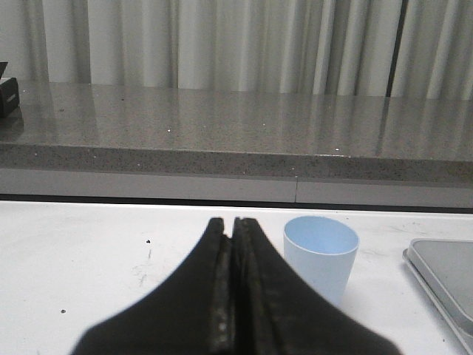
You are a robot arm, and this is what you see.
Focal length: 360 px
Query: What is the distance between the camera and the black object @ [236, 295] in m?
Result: 0.096 m
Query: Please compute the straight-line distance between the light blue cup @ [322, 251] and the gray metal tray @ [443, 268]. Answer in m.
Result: 0.131 m
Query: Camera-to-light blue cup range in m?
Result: 0.412 m
